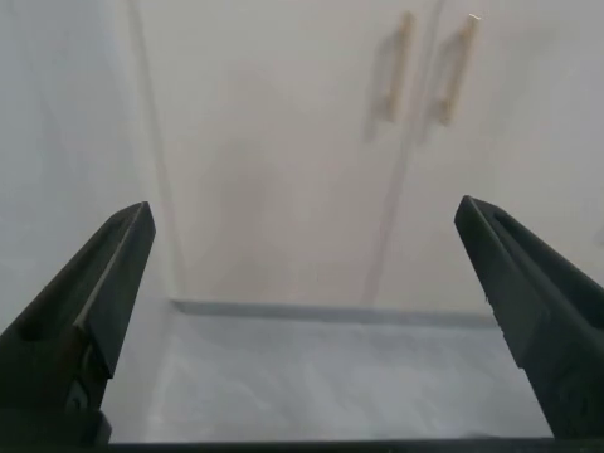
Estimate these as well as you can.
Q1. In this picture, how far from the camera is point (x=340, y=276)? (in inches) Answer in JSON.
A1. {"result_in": 32.9}

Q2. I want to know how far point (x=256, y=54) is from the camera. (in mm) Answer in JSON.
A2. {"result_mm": 562}

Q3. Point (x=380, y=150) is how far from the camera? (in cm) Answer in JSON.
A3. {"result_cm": 66.1}

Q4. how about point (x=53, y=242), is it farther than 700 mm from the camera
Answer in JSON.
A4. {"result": false}

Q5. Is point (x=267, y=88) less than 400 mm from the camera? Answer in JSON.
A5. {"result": false}

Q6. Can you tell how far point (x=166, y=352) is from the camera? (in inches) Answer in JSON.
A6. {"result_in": 32.6}

